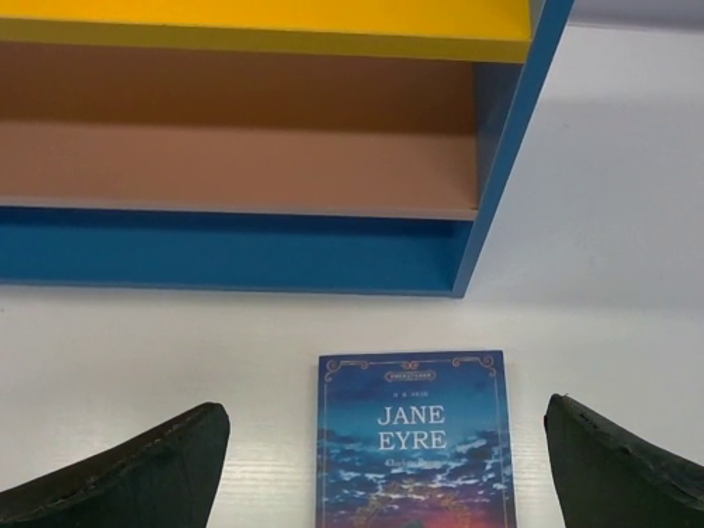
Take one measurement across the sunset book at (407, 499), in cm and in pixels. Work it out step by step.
Real size ≈ 14.2 cm
Edges: (316, 502), (513, 496)
Size in pixels = √((513 − 316)² + (502 − 496)²) = 197 px
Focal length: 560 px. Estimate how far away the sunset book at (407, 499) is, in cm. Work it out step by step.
Depth = focal length × real size ÷ size in pixels = 560 × 14.2 ÷ 197 = 40.4 cm
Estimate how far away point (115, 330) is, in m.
0.456
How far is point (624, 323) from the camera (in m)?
0.480
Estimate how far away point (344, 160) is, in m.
0.356
